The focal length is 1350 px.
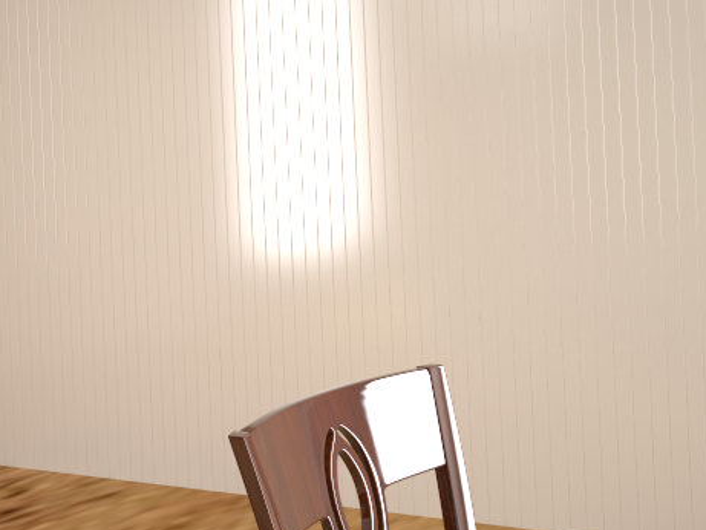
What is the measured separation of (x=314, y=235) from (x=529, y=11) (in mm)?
1015

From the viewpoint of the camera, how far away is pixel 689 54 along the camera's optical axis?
12.4 ft

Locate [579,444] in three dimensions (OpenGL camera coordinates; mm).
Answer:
(655, -516, -4052)

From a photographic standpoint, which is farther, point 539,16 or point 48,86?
point 48,86

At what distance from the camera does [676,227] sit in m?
3.84

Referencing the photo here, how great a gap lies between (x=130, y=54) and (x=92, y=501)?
1540 mm

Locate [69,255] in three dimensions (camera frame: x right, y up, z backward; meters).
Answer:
(-1.04, 0.04, -4.94)

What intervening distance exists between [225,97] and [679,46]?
1537 mm

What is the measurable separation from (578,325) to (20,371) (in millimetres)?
2205

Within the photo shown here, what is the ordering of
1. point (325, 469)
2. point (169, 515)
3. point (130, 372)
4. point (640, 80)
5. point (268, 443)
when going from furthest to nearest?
point (130, 372)
point (169, 515)
point (640, 80)
point (325, 469)
point (268, 443)

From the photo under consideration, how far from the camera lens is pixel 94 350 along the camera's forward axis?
492cm

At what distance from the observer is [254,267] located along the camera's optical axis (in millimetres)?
4547

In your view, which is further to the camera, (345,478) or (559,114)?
(345,478)

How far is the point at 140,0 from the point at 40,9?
47cm

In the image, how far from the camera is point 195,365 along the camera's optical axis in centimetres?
470

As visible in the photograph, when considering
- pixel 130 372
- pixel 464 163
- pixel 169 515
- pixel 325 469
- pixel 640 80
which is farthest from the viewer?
pixel 130 372

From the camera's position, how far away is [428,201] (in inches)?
166

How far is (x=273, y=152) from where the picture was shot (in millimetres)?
4465

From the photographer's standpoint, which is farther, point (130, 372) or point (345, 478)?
point (130, 372)

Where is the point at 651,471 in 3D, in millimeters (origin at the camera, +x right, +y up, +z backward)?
(839, -574, -3953)

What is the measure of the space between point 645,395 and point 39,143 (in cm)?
238

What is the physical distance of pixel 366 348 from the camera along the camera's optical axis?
437 centimetres

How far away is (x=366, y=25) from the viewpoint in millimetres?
4252
